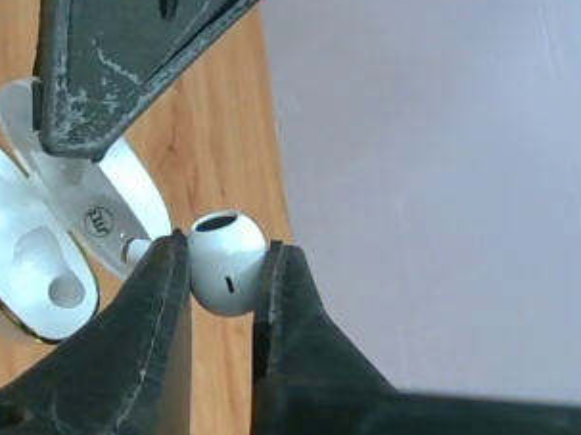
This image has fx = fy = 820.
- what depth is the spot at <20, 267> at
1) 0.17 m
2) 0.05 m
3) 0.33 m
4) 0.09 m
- 1) 0.17 m
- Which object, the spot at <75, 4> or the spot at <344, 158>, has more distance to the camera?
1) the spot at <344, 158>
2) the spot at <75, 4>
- 1) the spot at <344, 158>
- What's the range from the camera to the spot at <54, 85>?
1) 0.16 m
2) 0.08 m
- 1) 0.16 m
